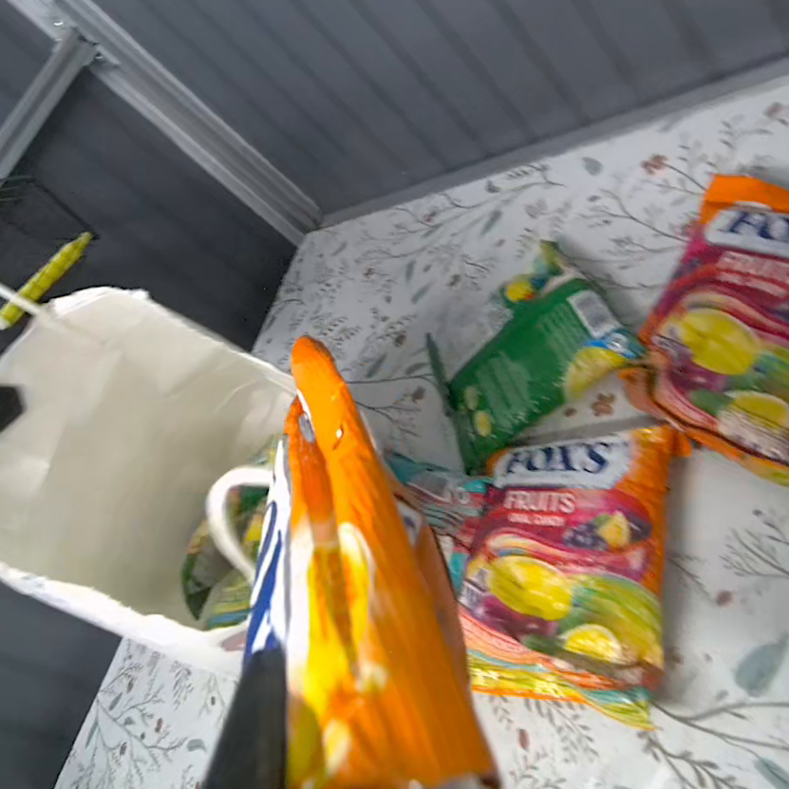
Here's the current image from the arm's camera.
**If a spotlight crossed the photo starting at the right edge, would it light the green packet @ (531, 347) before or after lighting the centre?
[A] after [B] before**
B

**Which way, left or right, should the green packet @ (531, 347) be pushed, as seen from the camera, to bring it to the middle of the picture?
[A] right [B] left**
B

